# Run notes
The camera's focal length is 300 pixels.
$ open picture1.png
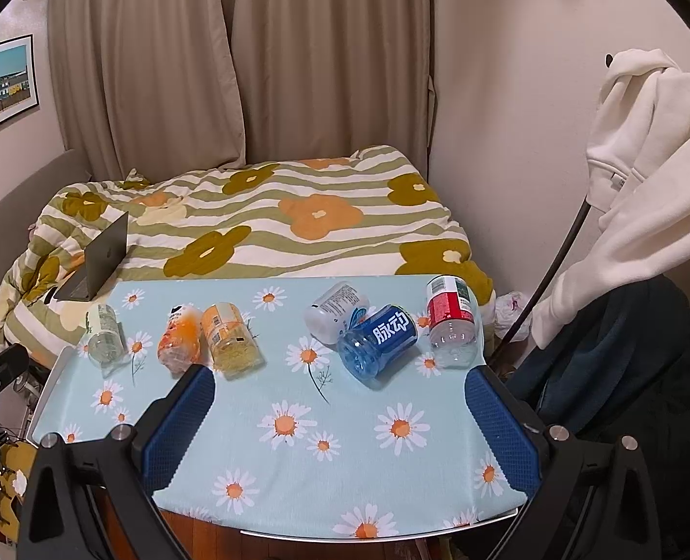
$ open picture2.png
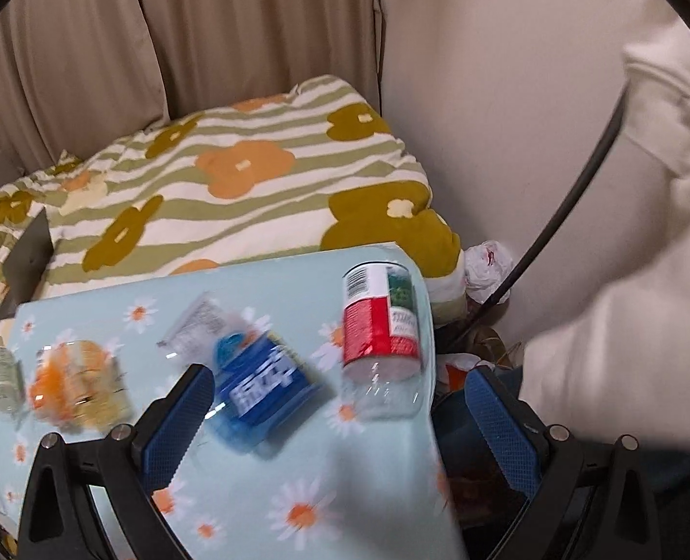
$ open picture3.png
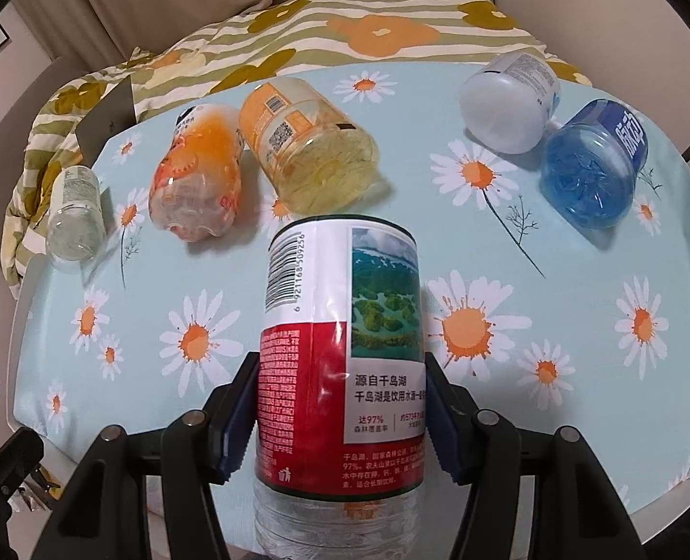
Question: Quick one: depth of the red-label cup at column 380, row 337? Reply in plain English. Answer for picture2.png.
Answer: The red-label cup at column 380, row 337 sits 21.7 cm from the camera.

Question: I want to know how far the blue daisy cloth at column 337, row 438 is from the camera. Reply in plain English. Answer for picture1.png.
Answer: From where the picture was taken, the blue daisy cloth at column 337, row 438 is about 30.5 cm away.

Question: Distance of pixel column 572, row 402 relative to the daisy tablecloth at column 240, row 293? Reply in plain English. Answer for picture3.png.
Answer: distance from the daisy tablecloth at column 240, row 293 to pixel column 572, row 402 is roughly 20.0 cm

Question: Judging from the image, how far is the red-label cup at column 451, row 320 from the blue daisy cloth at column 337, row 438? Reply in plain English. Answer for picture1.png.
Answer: The real-world distance between the red-label cup at column 451, row 320 and the blue daisy cloth at column 337, row 438 is approximately 20.1 cm.

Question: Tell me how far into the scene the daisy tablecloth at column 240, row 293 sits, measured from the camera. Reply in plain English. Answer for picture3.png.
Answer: The z-distance from the camera to the daisy tablecloth at column 240, row 293 is 16.8 cm.

